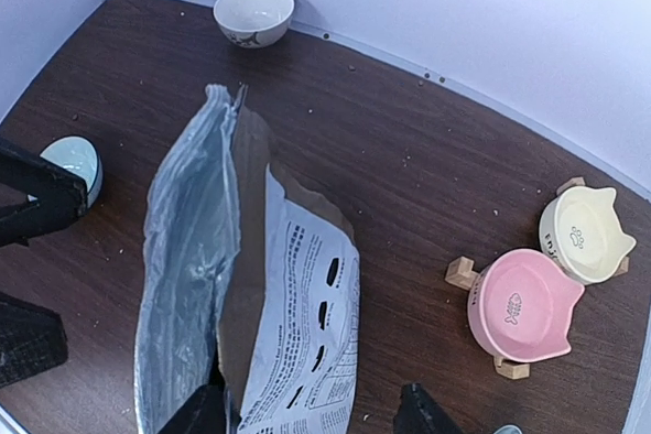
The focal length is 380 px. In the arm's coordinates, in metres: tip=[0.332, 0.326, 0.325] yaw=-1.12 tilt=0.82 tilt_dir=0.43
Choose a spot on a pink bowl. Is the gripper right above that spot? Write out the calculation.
Pink bowl: pixel (522, 300)
Spot straight below the gripper: (307, 369)
Gap right in the image ≈ 0.255 m
Gap up in the image ≈ 0.057 m
Image right, in the arm's axes = (cos(yaw), sin(yaw)) = (cos(-1.12), sin(-1.12)) = (0.436, -0.900)
Image up, in the arm's axes = (-sin(yaw), cos(yaw)) = (0.900, 0.436)
Move = gap right × image right + gap up × image up = 0.255 × (0.436, -0.900) + 0.057 × (0.900, 0.436) = (0.162, -0.205) m
Goal = tip + move = (0.332, 0.326) + (0.162, -0.205) = (0.494, 0.121) m
Distance to move = √(0.162² + (-0.205)²) = 0.261 m
Lined up (within 0.02 m)? 0.261 ≥ 0.02, so no
